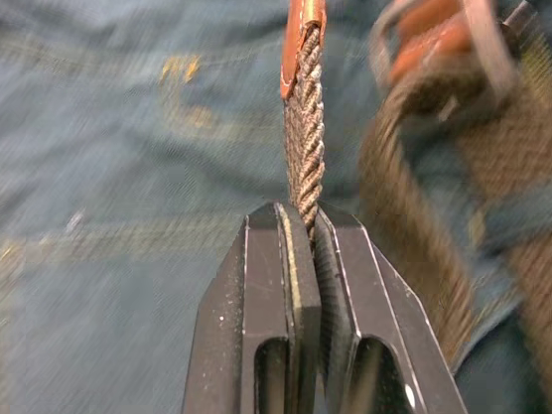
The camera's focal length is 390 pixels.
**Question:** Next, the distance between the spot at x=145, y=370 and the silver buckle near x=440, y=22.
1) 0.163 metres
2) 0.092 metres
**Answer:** 1

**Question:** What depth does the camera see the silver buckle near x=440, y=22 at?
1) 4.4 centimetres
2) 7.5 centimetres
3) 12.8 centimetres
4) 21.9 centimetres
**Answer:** 3

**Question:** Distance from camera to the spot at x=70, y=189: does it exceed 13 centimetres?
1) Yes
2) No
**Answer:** 1

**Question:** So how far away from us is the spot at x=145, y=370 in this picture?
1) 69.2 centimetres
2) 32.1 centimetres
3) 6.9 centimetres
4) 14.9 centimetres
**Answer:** 4

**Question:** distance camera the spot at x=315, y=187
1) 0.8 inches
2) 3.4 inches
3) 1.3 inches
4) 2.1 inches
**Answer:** 2

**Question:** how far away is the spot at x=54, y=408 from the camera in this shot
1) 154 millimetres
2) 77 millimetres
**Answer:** 1

